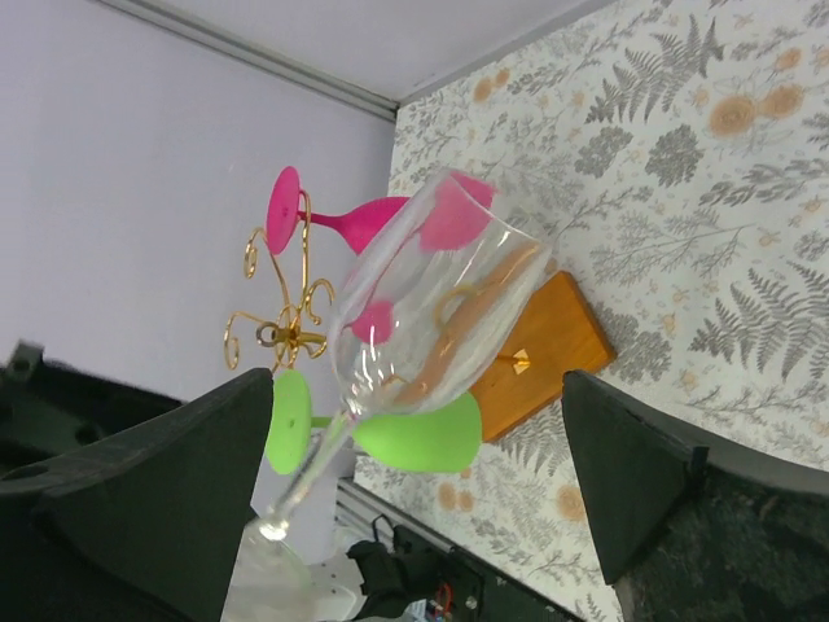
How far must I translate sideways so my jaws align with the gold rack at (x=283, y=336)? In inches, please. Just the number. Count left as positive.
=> 4.7
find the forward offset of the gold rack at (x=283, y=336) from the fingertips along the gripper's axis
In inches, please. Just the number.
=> 7.5
